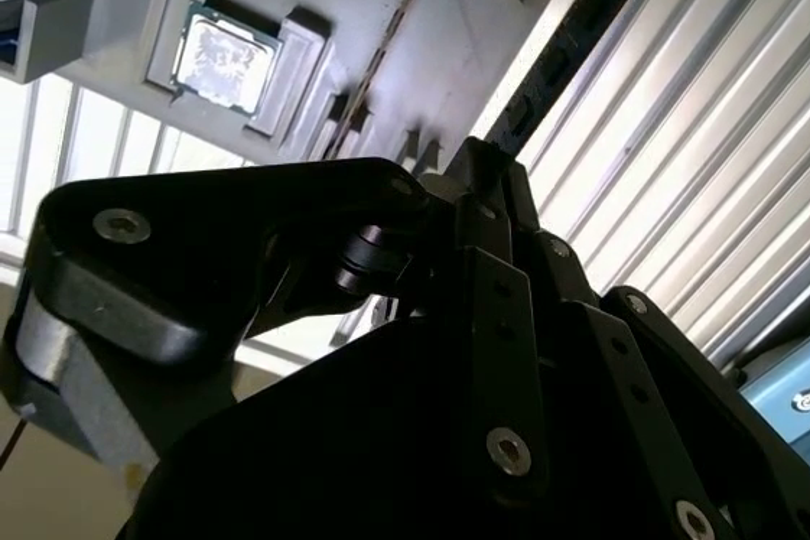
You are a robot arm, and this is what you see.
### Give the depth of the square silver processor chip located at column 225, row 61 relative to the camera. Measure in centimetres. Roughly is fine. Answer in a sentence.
The z-distance from the camera to the square silver processor chip located at column 225, row 61 is 23 centimetres.

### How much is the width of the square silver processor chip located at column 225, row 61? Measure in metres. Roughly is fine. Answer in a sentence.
For the square silver processor chip located at column 225, row 61, the width is 0.04 metres.

